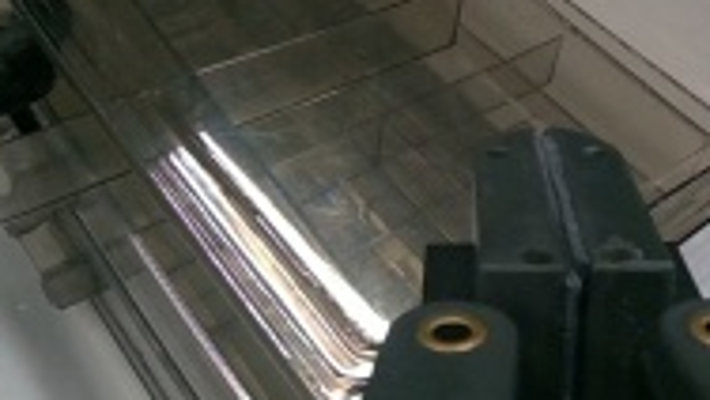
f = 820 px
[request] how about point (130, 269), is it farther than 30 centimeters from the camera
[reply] no
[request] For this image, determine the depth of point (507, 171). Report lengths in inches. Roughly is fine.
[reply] 4 inches
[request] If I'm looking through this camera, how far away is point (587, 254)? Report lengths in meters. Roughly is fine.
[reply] 0.08 meters
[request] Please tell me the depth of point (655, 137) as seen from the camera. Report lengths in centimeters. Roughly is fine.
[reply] 20 centimeters
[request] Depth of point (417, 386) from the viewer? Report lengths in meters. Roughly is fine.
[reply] 0.07 meters
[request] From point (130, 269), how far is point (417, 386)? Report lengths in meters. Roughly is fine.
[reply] 0.12 meters
